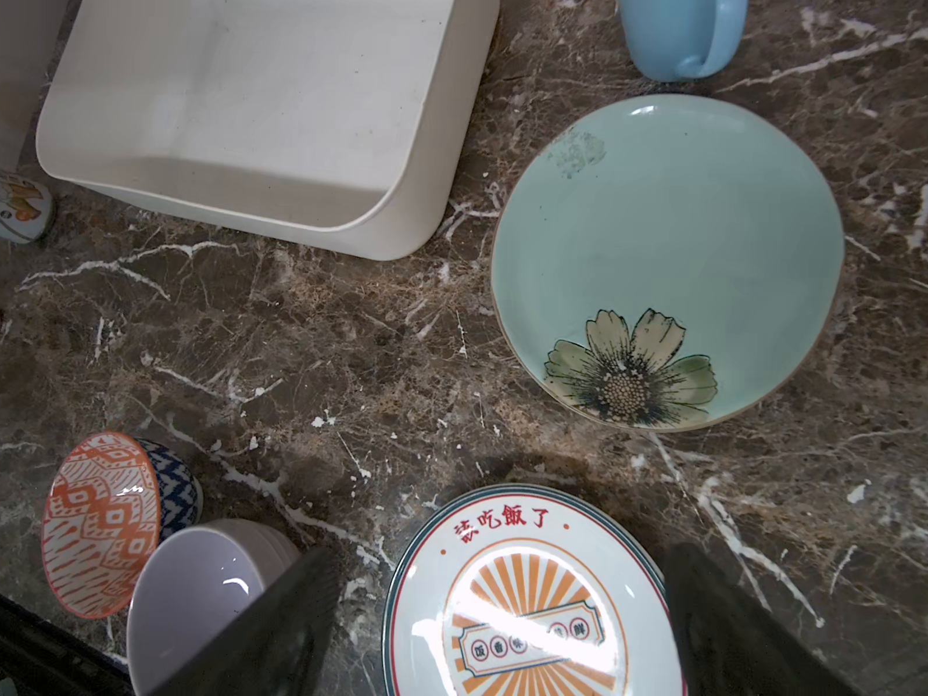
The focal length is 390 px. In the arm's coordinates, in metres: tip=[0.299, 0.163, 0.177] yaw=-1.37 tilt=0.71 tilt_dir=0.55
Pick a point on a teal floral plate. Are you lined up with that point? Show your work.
Teal floral plate: pixel (667, 261)
Spot straight below the gripper: (571, 478)
Offset right in the image ≈ 0.067 m
Offset up in the image ≈ 0.126 m
Image right, in the arm's axes = (cos(yaw), sin(yaw)) = (cos(-1.37), sin(-1.37)) = (0.199, -0.980)
Image up, in the arm's axes = (-sin(yaw), cos(yaw)) = (0.980, 0.199)
Move = offset right * image right + offset up * image up = 0.067 * (0.199, -0.980) + 0.126 * (0.980, 0.199) = (0.137, -0.041) m
New position = tip + move = (0.299, 0.163) + (0.137, -0.041) = (0.436, 0.122) m
Distance to move = sqrt(0.137^2 + (-0.041)^2) = 0.143 m
Lined up (within 0.02 m)? 0.143 >= 0.02, so no
